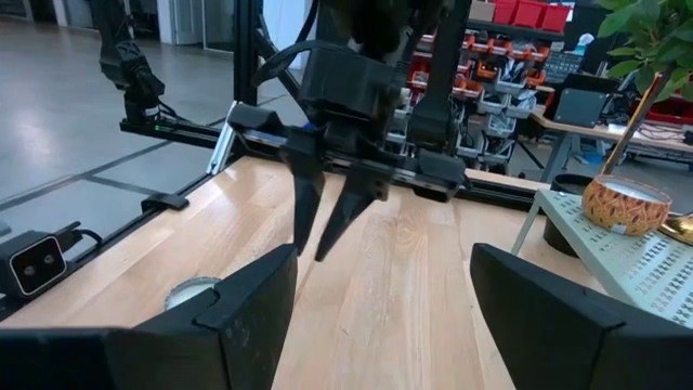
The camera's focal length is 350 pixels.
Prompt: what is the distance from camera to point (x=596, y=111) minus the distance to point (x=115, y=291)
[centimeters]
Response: 165.3

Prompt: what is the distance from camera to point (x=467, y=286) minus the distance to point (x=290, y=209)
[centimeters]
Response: -11.2

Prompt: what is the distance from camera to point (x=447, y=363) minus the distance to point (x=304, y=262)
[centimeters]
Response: -10.5

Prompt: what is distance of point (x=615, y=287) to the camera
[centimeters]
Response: 23.6

